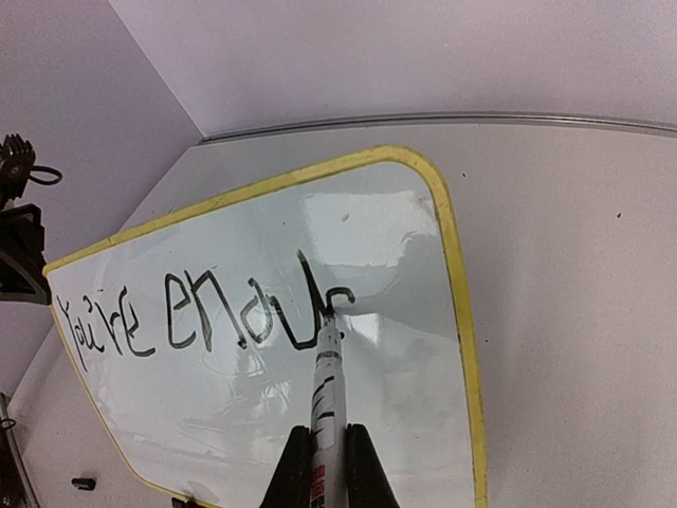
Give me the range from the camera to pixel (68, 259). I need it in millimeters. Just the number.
209

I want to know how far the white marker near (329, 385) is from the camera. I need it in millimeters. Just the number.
103

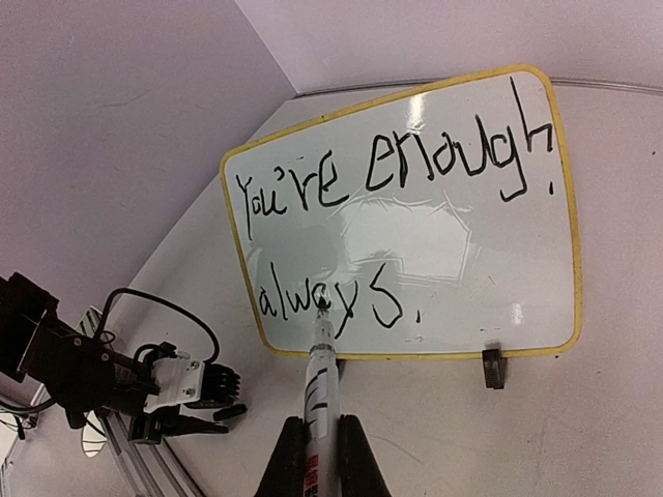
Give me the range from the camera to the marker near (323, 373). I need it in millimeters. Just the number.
102

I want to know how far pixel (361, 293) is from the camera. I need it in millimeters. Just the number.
295

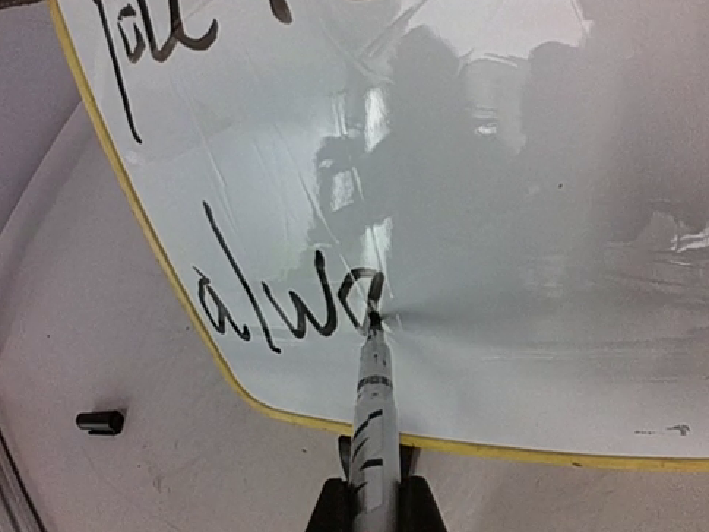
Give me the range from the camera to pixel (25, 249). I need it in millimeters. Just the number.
444

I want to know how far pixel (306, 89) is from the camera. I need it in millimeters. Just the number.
111

